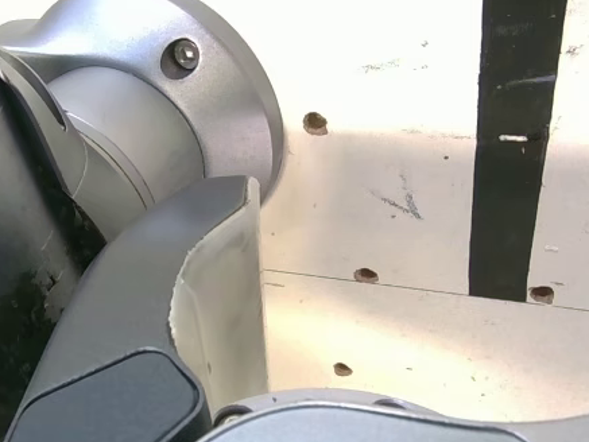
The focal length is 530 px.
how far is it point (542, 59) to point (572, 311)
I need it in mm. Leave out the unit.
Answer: 97
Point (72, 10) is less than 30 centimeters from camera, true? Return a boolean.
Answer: True
